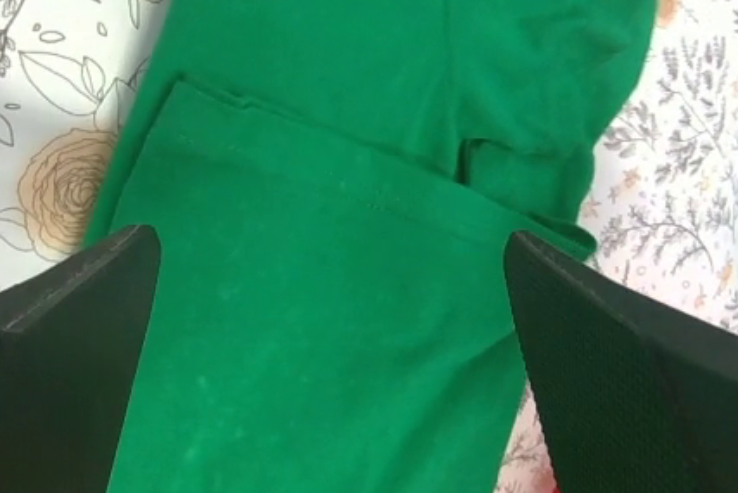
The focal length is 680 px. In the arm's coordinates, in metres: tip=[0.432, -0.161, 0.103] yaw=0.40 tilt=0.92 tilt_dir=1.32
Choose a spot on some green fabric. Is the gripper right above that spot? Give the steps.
Green fabric: at (405, 42)
Spot straight below the gripper: (180, 186)
Offset right in the picture ~ 0.088 m
Offset up in the picture ~ 0.042 m
Picture right, in the arm's axes = (cos(yaw), sin(yaw)) = (cos(0.40), sin(0.40)) = (0.921, 0.389)
Picture up, in the arm's axes = (-sin(yaw), cos(yaw)) = (-0.389, 0.921)
Move = offset right * picture right + offset up * picture up = 0.088 * (0.921, 0.389) + 0.042 * (-0.389, 0.921) = (0.065, 0.073) m
New position = tip + move = (0.432, -0.161) + (0.065, 0.073) = (0.497, -0.088) m
Length of the move = sqrt(0.065**2 + 0.073**2) = 0.098 m
Lined up (within 0.02 m)? 0.098 >= 0.02, so no
